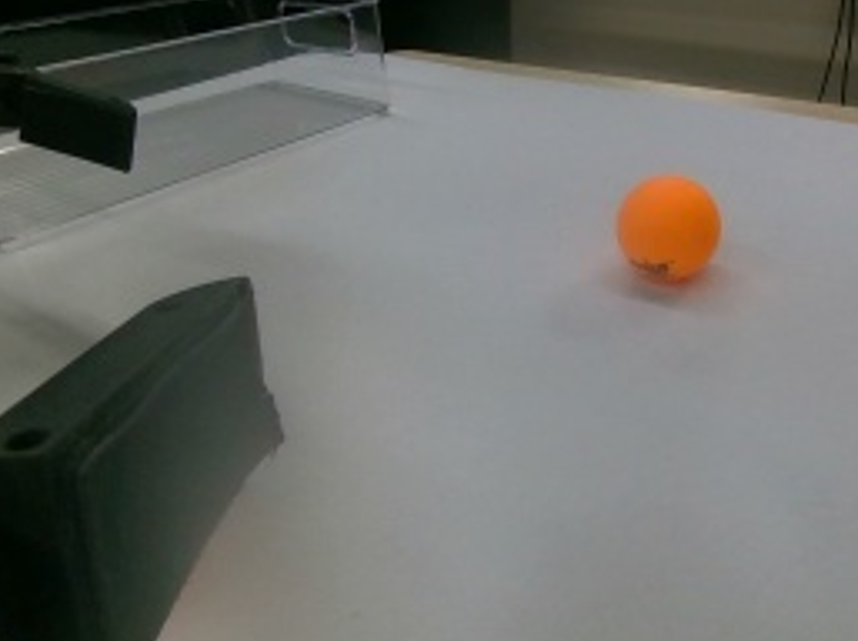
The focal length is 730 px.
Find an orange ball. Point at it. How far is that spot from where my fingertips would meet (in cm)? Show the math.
Where the fingertips would meet: pixel (590, 298), depth ≈ 11.2 cm
Orange ball: pixel (669, 215), depth ≈ 26.5 cm
Ahead = object depth − fingertip depth = 26.5 − 11.2 = 15.3 cm
Right of the fingertips ≈ 4.1 cm
Down from the fingertips ≈ -2.1 cm
Total distance = √(ahead² + right² + down²) = √(15.3² + 4.1² + (-2.1)²) = 16.0 cm
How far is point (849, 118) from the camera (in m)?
0.505
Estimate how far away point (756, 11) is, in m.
1.549
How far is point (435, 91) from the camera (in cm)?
54.5
